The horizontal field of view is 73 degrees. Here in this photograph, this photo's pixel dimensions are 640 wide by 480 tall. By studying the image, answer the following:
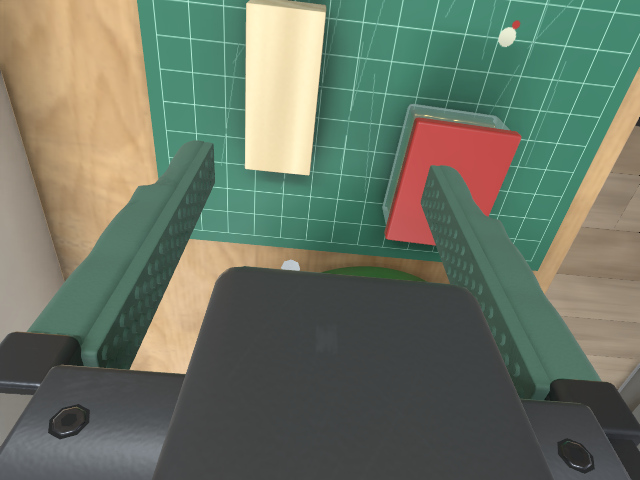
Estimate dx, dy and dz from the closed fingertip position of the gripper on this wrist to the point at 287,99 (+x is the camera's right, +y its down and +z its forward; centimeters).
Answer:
(-1.9, -5.5, 8.1)

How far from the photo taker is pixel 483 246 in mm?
119

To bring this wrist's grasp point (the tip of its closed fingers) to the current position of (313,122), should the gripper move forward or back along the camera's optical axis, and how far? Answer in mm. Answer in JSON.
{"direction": "forward", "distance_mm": 89}

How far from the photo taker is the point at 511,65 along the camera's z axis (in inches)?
10.38

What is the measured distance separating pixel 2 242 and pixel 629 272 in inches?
68.13

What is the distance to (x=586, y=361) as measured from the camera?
0.288 ft

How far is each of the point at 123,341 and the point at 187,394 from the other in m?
0.061

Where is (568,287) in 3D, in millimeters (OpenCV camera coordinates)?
(866, 165, 1511)

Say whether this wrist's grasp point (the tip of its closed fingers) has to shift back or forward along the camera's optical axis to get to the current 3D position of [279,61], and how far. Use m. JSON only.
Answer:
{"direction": "forward", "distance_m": 0.070}

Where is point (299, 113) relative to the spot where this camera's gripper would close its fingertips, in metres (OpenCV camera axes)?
(-0.012, -0.048, 0.086)

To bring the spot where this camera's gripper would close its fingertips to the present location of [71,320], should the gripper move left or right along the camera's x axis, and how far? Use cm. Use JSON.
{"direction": "left", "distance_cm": 4.7}

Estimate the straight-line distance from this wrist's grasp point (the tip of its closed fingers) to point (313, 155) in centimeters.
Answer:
13.6

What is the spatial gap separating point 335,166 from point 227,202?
8.5 cm

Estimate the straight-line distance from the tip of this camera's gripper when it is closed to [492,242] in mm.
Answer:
71

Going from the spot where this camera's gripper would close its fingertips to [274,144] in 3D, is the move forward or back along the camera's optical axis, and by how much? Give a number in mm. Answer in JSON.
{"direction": "forward", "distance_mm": 97}

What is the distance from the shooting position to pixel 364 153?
29.8cm

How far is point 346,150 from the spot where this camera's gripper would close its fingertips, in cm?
13.6

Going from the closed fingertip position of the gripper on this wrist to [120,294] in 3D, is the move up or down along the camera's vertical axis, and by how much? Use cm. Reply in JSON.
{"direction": "down", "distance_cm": 3.7}

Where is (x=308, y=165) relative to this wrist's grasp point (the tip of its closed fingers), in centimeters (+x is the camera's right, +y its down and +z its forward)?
(-0.8, -2.1, 10.5)

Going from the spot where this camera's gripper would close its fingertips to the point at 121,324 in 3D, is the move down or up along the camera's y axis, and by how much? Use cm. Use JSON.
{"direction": "down", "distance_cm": 4.2}
